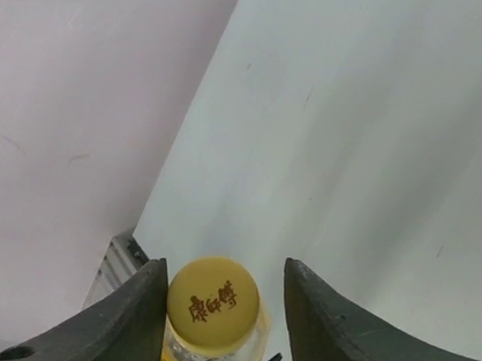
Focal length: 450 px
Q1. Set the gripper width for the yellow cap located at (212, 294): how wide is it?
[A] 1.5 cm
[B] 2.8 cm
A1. [B] 2.8 cm

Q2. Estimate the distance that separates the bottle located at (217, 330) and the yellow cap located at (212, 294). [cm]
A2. 1.1 cm.

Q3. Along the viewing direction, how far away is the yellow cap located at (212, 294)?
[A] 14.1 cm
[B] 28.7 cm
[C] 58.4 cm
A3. [A] 14.1 cm

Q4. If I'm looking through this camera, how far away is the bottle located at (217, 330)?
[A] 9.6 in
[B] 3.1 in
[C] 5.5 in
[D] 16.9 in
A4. [C] 5.5 in

